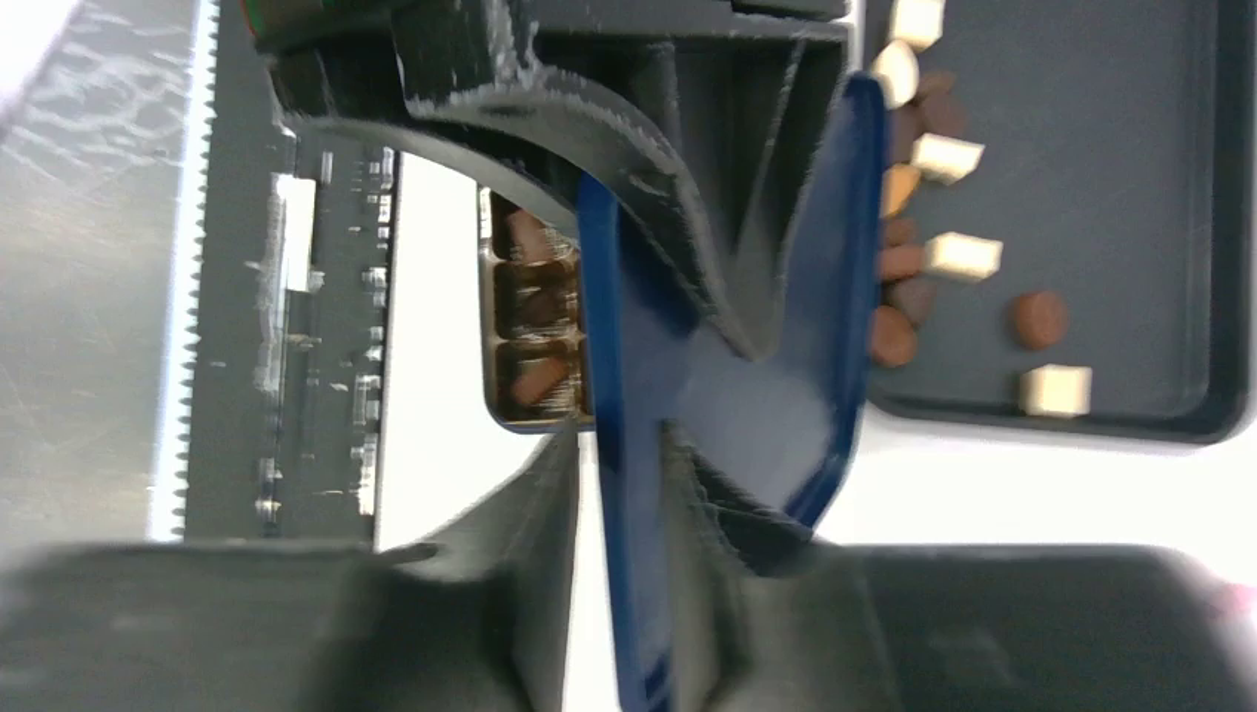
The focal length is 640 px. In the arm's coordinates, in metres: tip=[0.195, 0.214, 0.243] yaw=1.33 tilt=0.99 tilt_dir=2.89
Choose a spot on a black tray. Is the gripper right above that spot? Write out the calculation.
Black tray: at (1106, 85)
Spot straight below the gripper: (618, 430)
Error right in the picture ~ 0.312 m
Error up in the picture ~ 0.216 m
Picture right, in the arm's axes = (cos(yaw), sin(yaw)) = (cos(1.33), sin(1.33)) = (0.238, 0.971)
Picture up, in the arm's axes = (-sin(yaw), cos(yaw)) = (-0.971, 0.238)
Move = error right * picture right + error up * picture up = 0.312 * (0.238, 0.971) + 0.216 * (-0.971, 0.238) = (-0.135, 0.354) m
New position = tip + move = (0.195, 0.214) + (-0.135, 0.354) = (0.060, 0.568) m
Length of the move = sqrt((-0.135)**2 + 0.354**2) = 0.379 m
Lined up (within 0.02 m)? 0.379 >= 0.02, so no
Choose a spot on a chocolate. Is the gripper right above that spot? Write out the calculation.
Chocolate: at (1041, 315)
Spot straight below the gripper: (618, 430)
Error right in the picture ~ 0.253 m
Error up in the picture ~ 0.066 m
Picture right, in the arm's axes = (cos(yaw), sin(yaw)) = (cos(1.33), sin(1.33)) = (0.238, 0.971)
Picture up, in the arm's axes = (-sin(yaw), cos(yaw)) = (-0.971, 0.238)
Move = error right * picture right + error up * picture up = 0.253 * (0.238, 0.971) + 0.066 * (-0.971, 0.238) = (-0.004, 0.261) m
New position = tip + move = (0.195, 0.214) + (-0.004, 0.261) = (0.191, 0.475) m
Length of the move = sqrt((-0.004)**2 + 0.261**2) = 0.261 m
Lined up (within 0.02 m)? 0.261 >= 0.02, so no
